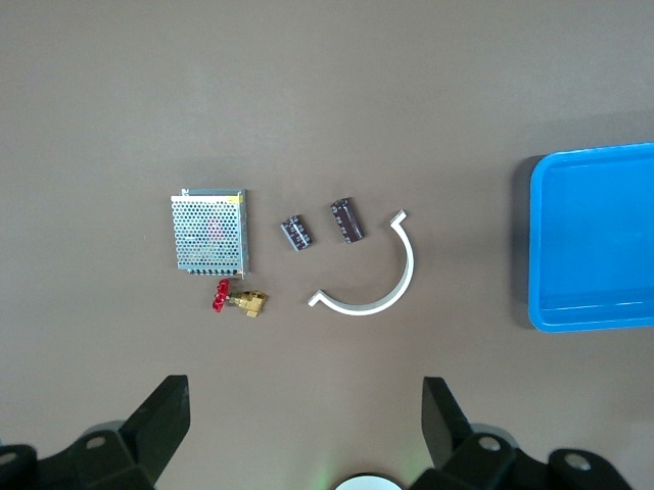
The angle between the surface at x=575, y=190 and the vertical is 90°.
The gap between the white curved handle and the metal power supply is 10.3 centimetres.
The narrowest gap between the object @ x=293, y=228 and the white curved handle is 6.6 centimetres.
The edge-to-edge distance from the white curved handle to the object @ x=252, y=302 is 6.7 centimetres.
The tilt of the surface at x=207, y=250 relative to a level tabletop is 2°.
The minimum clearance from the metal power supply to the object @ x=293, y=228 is 4.9 centimetres.
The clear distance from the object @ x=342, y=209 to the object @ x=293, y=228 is 4.4 centimetres.
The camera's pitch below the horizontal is 76°.
